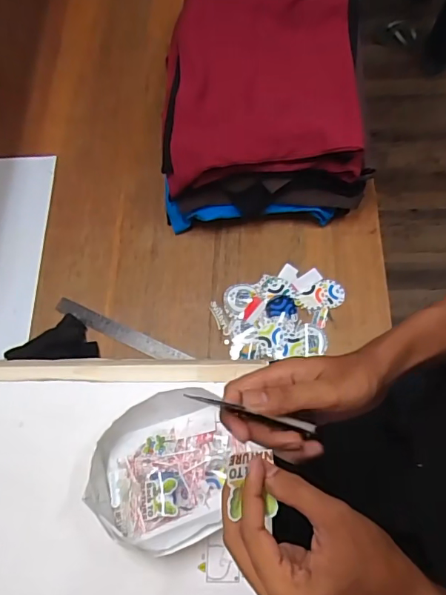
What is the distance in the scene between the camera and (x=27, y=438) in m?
0.564

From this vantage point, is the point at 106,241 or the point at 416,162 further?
the point at 416,162

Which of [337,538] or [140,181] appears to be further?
[140,181]

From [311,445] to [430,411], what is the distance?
164 mm

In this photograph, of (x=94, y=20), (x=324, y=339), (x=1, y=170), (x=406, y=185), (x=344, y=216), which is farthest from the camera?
(x=406, y=185)

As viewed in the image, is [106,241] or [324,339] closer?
[324,339]

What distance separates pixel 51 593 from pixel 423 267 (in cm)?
153.5

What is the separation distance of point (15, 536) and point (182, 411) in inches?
9.07

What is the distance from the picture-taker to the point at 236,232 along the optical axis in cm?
84.7

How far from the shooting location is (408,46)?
202.8cm

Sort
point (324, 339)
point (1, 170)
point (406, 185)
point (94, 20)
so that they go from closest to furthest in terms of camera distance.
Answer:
point (324, 339) < point (1, 170) < point (94, 20) < point (406, 185)

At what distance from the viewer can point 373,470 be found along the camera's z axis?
1.580 ft

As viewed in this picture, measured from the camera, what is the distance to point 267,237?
83.9 centimetres

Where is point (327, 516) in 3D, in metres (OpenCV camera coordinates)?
(0.070, 0.144, 0.284)

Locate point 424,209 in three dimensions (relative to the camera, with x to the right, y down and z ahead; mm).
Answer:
(798, -336, 1758)

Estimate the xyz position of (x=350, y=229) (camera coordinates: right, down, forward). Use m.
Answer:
(0.235, -0.119, 0.825)

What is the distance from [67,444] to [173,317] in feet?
1.003

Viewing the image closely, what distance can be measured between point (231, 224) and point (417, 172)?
1305 mm

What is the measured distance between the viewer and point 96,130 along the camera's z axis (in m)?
0.982

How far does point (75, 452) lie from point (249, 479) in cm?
32.6

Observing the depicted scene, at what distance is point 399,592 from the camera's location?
260 mm

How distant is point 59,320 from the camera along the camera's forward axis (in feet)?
2.687

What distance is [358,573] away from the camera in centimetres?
26.2
